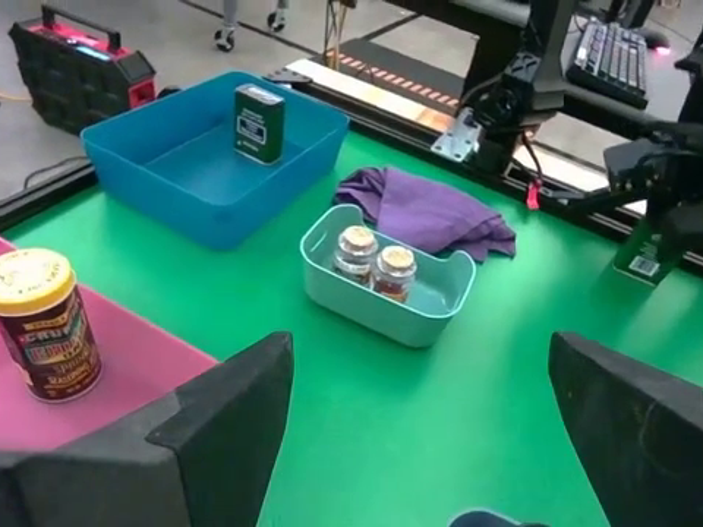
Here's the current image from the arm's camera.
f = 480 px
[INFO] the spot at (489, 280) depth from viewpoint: 0.53 meters
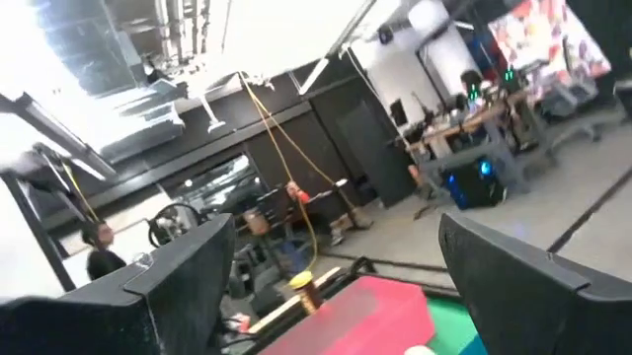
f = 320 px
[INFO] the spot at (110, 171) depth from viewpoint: 4.10 meters
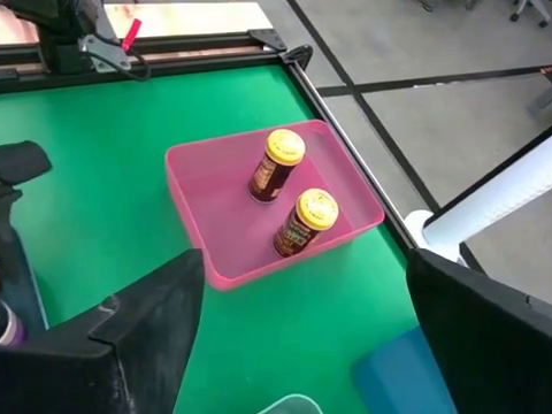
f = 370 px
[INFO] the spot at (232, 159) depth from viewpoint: 0.54 meters
